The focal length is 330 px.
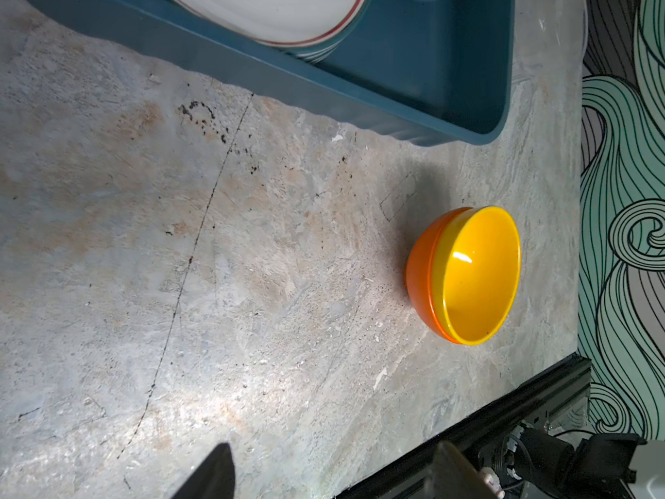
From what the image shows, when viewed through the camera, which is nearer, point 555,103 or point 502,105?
point 502,105

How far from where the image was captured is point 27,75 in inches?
6.54

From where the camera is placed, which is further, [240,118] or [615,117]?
[615,117]

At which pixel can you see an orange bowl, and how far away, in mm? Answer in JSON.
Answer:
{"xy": [422, 269], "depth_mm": 267}

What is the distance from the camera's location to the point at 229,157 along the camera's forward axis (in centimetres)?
22.3

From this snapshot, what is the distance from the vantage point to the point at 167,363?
7.82 inches

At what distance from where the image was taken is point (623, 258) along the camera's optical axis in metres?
0.594

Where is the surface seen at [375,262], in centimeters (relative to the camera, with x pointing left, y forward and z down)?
(-3.9, 30.0, 1.2)

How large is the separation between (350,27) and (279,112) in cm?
7.0

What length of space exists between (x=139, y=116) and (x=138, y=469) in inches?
7.63

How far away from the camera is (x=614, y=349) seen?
1.969 feet

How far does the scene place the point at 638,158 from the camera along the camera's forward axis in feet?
1.901

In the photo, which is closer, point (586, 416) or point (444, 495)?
point (444, 495)

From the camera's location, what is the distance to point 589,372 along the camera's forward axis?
2.033ft

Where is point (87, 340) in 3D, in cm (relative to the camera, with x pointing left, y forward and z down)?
(13.4, 17.6, 4.7)

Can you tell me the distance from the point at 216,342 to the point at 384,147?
8.34 inches

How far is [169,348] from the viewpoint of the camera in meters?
0.199

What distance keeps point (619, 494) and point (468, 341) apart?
21.9 centimetres
